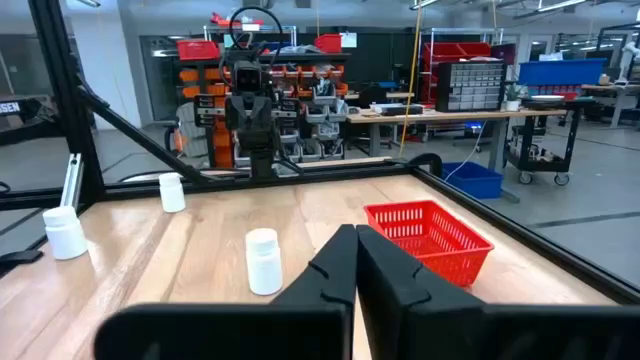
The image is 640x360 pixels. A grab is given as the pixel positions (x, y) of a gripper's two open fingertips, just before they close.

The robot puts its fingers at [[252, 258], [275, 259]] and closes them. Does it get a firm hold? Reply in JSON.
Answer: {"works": false, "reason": "too_narrow"}

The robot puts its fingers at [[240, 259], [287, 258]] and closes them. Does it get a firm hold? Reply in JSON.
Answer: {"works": true}

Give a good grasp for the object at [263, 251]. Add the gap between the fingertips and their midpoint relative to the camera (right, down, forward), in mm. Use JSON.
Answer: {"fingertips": [[235, 266], [289, 251]], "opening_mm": 67, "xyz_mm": [-69, 90, 382]}

